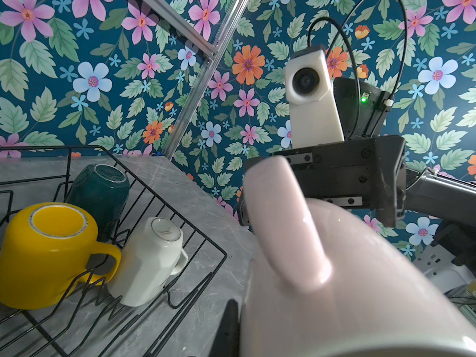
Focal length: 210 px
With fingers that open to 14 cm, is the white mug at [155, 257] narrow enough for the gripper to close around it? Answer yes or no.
yes
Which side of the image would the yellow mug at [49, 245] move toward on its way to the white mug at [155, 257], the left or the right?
right
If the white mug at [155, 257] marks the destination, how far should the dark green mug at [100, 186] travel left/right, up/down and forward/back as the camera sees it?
right by 9.1 cm / down by 9.2 cm / back by 2.1 cm
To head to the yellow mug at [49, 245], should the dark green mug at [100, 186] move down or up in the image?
down
